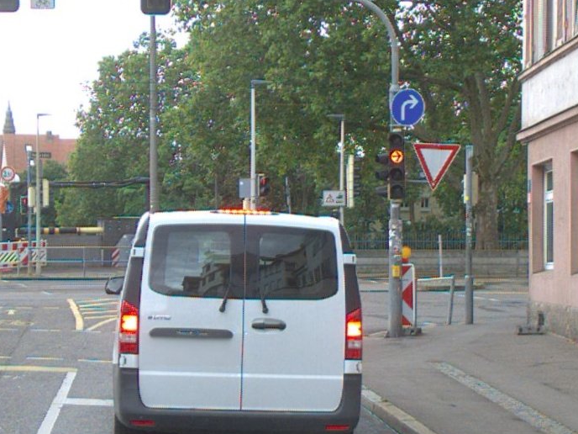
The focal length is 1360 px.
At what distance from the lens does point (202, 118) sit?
52.8 meters

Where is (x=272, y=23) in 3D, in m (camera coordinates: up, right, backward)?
(6.56, -0.60, -48.85)

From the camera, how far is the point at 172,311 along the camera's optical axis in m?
9.59

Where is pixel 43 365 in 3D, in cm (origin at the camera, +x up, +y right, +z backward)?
(-185, -322, -1761)

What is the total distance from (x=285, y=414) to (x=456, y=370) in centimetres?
830

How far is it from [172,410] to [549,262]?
52.2 ft

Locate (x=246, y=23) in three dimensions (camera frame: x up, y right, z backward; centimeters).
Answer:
(683, -160, -5091)

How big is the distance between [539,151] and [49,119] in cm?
2450

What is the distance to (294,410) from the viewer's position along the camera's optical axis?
9687mm

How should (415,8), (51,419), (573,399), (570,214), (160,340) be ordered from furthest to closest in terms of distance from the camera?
(415,8) > (570,214) > (573,399) > (51,419) > (160,340)

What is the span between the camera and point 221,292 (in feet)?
31.6

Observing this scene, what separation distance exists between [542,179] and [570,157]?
2680 millimetres

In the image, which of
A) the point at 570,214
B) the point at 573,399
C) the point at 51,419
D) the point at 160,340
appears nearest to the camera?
the point at 160,340

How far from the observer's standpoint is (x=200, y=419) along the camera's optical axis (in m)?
9.50

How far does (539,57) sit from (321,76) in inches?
898

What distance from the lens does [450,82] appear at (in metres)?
57.5

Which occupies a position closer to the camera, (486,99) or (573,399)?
(573,399)

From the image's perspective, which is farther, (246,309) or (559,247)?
(559,247)

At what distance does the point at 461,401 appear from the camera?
46.5ft

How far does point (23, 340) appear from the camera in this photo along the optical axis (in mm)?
21550

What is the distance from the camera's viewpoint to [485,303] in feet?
106

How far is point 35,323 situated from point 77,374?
28.0ft

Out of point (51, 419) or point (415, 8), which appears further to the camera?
point (415, 8)
